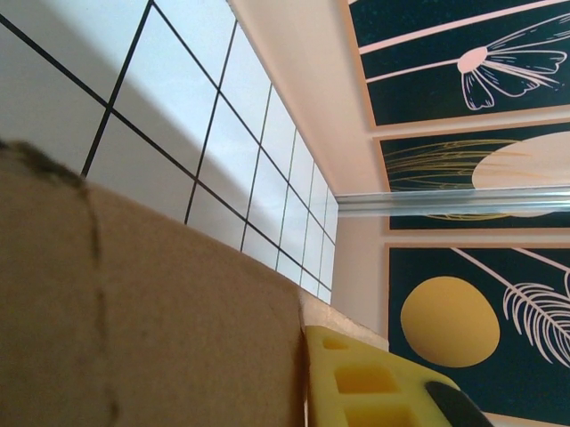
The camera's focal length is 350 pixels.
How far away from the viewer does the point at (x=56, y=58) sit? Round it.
8 in.
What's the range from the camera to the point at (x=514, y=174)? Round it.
27 in.
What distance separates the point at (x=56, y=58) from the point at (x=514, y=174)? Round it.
29 in.
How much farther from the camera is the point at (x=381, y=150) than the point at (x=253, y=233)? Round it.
10 in.
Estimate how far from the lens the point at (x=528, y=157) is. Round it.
24 in.
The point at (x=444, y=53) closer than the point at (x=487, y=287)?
Yes.
